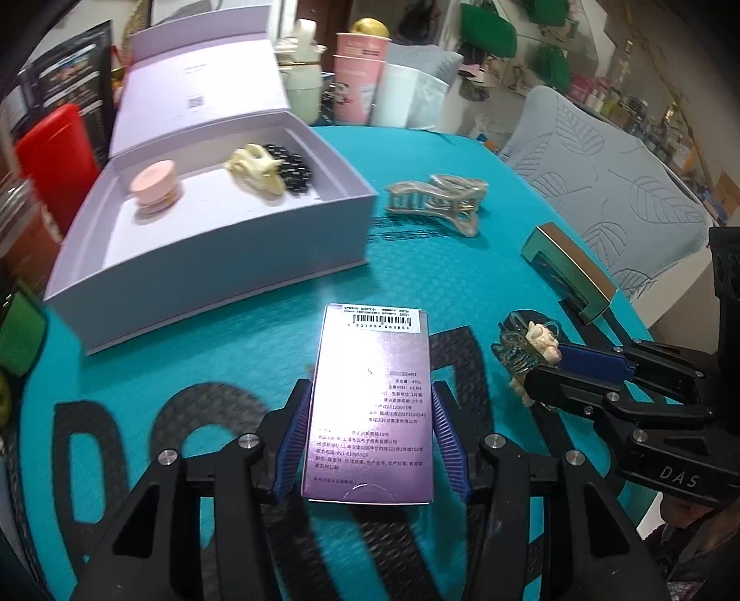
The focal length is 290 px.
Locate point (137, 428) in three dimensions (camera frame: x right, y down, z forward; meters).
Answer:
(-0.129, 0.065, 0.109)

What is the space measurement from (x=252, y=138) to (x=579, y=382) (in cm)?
37.2

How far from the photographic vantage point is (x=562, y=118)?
350 millimetres

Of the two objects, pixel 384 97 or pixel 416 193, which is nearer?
pixel 416 193

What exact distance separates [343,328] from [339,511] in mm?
88

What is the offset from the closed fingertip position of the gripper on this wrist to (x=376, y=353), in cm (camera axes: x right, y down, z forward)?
(0.3, -1.7, -0.9)

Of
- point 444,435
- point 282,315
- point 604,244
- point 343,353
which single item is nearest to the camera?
point 444,435

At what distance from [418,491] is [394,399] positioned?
39 mm

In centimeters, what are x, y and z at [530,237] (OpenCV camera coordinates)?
(15.3, -7.1, 23.2)

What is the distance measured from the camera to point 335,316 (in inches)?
5.17

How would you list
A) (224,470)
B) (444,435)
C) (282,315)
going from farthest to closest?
(282,315) > (444,435) > (224,470)

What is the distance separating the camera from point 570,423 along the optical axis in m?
0.151

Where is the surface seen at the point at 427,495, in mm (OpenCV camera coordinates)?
(23, 70, 91)

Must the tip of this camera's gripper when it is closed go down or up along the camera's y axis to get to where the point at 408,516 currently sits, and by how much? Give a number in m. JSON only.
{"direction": "down", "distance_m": 0.064}

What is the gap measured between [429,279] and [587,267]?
6.16 inches

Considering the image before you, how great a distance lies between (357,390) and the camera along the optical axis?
111mm

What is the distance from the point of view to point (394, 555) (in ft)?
0.322

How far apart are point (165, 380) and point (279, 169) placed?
0.206 metres

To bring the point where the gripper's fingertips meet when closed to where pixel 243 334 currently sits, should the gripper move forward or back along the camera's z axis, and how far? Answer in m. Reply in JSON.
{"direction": "forward", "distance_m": 0.026}

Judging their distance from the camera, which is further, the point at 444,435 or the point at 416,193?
the point at 416,193

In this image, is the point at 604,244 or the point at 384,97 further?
the point at 384,97

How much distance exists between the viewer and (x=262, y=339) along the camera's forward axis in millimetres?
158

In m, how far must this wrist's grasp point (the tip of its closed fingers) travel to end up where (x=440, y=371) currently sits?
0.054

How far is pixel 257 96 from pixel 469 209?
279 mm

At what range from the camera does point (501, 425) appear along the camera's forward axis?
14.6 centimetres

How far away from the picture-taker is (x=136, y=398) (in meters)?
0.119

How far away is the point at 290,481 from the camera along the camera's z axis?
2.94 inches
